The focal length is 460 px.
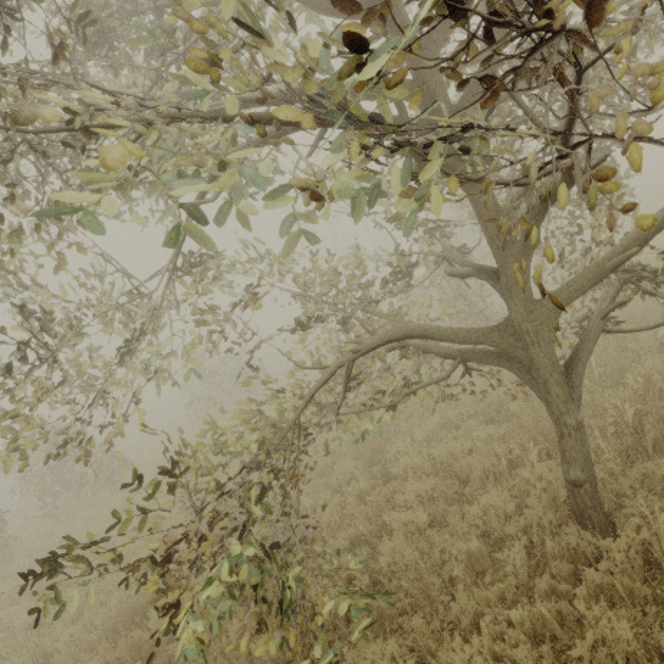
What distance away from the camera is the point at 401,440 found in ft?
28.2

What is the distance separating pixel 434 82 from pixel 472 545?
4.54 meters

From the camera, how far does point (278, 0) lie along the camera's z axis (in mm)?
1716

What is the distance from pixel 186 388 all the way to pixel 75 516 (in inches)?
252

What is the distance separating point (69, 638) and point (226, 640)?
334 centimetres

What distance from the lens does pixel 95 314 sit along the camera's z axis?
5.39 metres

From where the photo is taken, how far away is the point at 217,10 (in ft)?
14.9

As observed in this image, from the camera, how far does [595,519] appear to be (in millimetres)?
3994

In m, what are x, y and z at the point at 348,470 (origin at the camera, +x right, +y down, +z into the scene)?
(0.33, 2.44, 8.06)

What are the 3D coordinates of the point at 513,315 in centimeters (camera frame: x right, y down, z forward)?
(162, -14, 394)

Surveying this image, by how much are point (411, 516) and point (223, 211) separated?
4808 mm

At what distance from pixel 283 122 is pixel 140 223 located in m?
1.63

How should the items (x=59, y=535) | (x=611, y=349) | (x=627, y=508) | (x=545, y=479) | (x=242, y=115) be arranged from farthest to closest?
(x=59, y=535)
(x=611, y=349)
(x=545, y=479)
(x=627, y=508)
(x=242, y=115)

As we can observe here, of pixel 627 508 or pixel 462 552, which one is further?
pixel 462 552

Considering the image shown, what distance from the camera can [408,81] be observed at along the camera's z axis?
3.84 meters

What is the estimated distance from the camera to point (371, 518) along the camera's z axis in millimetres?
6035

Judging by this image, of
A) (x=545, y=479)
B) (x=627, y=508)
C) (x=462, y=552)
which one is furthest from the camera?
(x=545, y=479)

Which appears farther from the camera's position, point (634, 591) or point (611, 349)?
point (611, 349)

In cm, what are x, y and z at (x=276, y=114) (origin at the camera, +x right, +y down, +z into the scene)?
(-21, -88, 189)

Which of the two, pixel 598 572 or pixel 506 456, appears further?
pixel 506 456

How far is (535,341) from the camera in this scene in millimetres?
3902

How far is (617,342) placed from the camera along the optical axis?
27.2 ft
